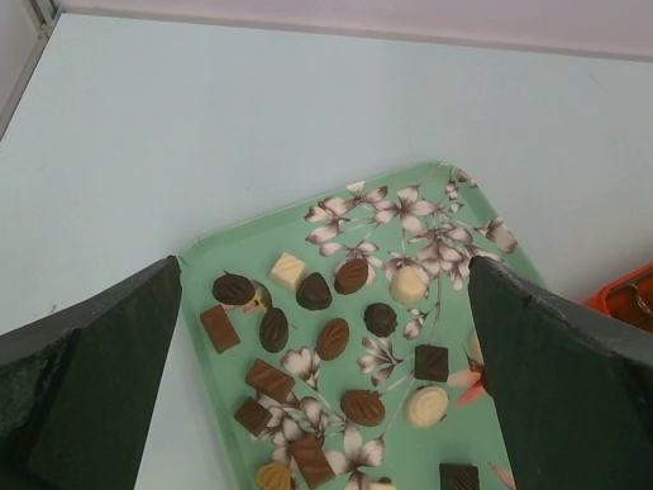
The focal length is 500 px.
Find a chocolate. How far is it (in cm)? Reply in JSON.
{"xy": [219, 328], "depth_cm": 40.3}
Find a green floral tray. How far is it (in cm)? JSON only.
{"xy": [424, 217], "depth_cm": 48.8}
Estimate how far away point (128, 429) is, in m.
0.111
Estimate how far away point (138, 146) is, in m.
0.507
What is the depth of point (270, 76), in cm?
57.7
